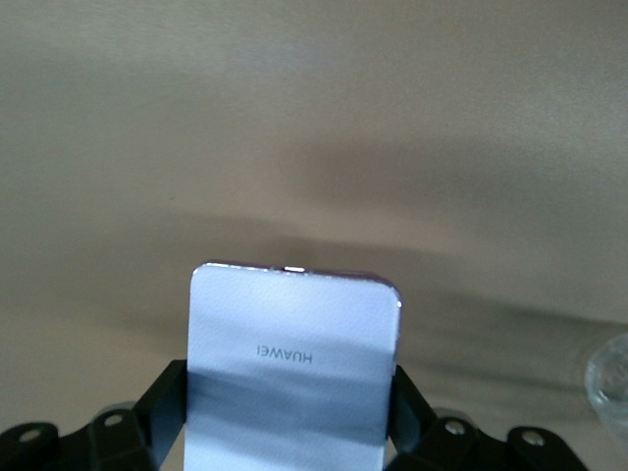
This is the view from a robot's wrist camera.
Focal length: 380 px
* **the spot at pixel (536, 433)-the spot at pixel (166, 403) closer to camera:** The spot at pixel (536, 433).
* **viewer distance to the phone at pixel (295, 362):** 131 millimetres.
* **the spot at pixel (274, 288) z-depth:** 131 millimetres.
